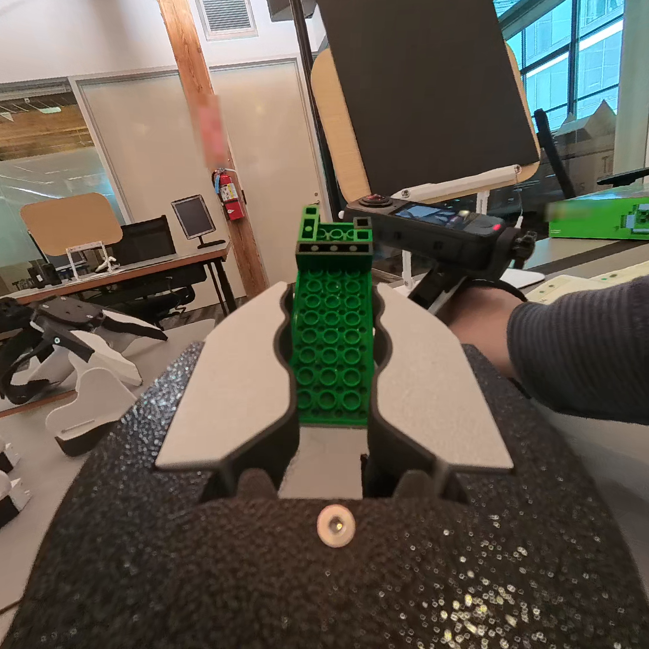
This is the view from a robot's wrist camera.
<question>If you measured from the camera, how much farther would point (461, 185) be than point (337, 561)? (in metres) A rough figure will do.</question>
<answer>0.38 m</answer>
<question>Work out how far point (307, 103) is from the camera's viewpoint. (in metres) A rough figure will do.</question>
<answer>3.41 m</answer>
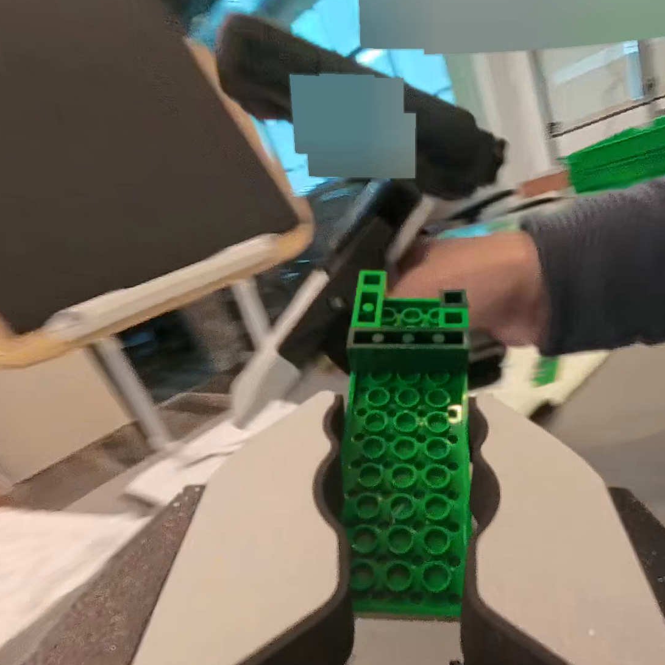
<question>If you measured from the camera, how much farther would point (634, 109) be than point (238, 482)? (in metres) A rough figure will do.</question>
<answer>3.75 m</answer>
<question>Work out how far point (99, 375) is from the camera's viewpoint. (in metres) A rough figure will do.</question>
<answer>3.78 m</answer>
